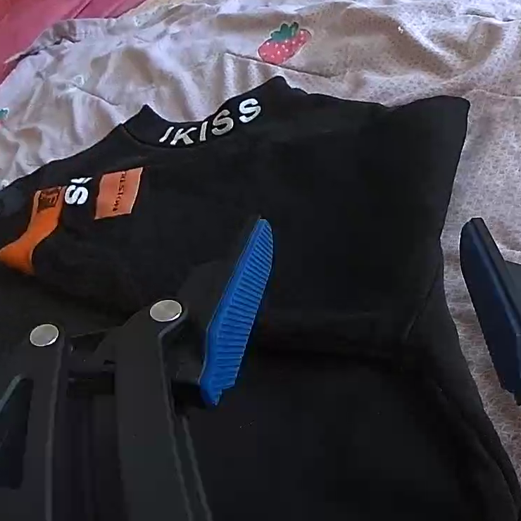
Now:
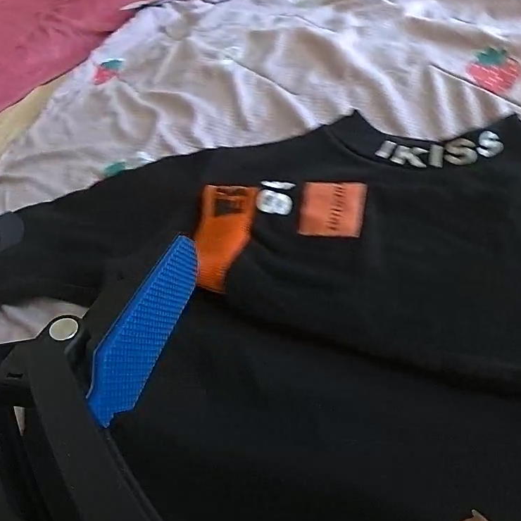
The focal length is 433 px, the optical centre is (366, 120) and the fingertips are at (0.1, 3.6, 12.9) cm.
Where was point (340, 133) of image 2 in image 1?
[132, 128]
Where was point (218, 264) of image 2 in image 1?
[29, 250]
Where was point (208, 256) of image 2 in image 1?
[29, 247]
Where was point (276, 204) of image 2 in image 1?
[77, 196]
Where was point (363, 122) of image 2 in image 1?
[153, 115]
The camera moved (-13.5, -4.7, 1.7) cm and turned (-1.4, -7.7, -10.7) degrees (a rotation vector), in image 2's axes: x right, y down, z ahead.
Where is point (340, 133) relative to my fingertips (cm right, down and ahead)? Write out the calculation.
Same point in image 1: (132, 128)
Lens distortion: too large to triangulate
Depth ≈ 35.3 cm
Right of the camera = (x - centre x) * depth / focal length = (340 - 366) * 35.3 / 433 = -2.1 cm
Down from the camera = (y - centre y) * depth / focal length = (133 - 120) * 35.3 / 433 = 1.1 cm
Offset = (right, down, depth) - fingertips = (-2.1, 1.1, 35.3) - (0.1, 3.6, 12.9) = (-2.2, -2.5, 22.4) cm
Would the fingertips close on that exact spot? no
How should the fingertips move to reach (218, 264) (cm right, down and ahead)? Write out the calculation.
Same point in image 1: (29, 250)
Lens distortion: too large to triangulate
Depth ≈ 26.3 cm
Right of the camera ≈ -9.7 cm
Down from the camera ≈ 9.5 cm
Offset = (right, down, depth) - fingertips = (-9.7, 9.5, 26.3) - (0.1, 3.6, 12.9) = (-9.8, 5.9, 13.4) cm
Would the fingertips close on that exact spot? no
